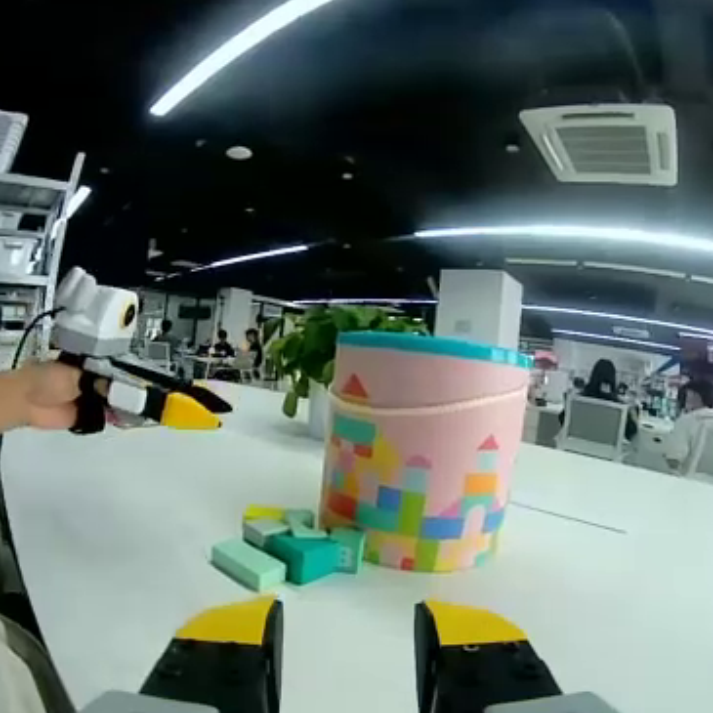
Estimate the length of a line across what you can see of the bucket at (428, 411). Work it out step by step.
Physical span ~ 17.4 cm
Opposite edges: (327, 441), (513, 464)
Span in pixels = sqrt((513 - 327)**2 + (464 - 441)**2) = 187 px
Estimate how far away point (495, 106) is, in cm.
188.6
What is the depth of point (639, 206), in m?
2.40
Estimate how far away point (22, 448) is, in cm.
52.4
